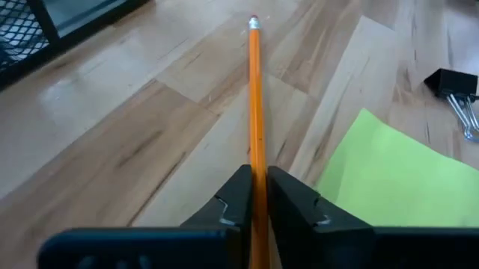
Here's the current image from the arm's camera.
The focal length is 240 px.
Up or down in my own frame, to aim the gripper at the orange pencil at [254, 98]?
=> up
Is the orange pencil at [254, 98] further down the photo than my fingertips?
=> no
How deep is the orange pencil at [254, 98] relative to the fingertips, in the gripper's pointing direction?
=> around 1.3 centimetres
